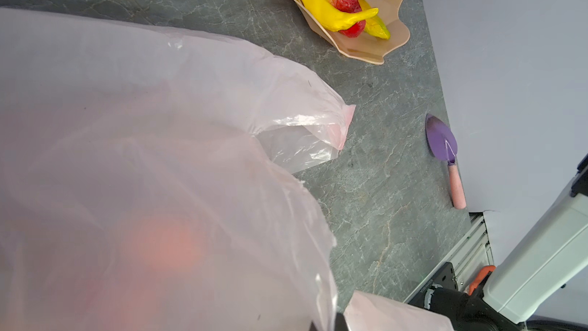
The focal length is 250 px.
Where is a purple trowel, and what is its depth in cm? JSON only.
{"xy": [441, 138], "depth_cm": 52.7}
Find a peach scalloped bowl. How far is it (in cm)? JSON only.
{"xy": [366, 48], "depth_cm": 35.6}
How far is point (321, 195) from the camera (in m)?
0.342
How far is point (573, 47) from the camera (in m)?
0.447
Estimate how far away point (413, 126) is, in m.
0.496
